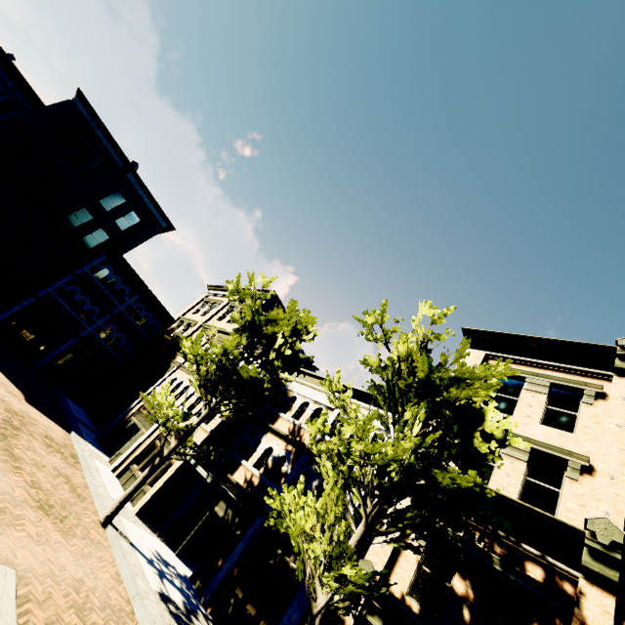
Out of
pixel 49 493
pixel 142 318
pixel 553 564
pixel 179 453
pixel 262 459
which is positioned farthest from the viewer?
pixel 142 318

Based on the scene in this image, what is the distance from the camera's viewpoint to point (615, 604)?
753 cm

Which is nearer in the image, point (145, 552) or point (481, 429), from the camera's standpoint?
point (481, 429)

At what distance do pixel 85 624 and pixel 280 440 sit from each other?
9.33m

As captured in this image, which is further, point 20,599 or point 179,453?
point 179,453

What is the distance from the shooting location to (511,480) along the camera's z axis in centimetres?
1030

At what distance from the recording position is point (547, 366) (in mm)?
12883

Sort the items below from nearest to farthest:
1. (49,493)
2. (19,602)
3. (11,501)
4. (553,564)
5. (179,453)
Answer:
1. (19,602)
2. (11,501)
3. (553,564)
4. (49,493)
5. (179,453)

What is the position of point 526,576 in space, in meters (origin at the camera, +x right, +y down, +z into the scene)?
(5.72, 7.05, 8.34)

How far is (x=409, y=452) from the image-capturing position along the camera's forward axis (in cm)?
657

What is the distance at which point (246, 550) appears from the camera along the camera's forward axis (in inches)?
452

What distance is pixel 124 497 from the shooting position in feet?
34.6

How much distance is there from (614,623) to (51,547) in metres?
13.2

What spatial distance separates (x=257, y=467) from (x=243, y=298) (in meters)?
7.81

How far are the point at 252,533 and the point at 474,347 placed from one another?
1258 centimetres

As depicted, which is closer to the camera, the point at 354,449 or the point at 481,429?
the point at 354,449

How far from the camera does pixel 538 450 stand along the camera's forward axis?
10.6 m

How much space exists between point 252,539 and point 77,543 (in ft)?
19.2

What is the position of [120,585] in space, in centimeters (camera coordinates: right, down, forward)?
(-493, 701, 802)

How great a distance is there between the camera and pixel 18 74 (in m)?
24.1

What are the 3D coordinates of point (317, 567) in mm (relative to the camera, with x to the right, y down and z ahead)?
(146, 6959, 8516)

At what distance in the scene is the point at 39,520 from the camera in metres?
7.61

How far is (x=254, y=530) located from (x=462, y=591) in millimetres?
7076
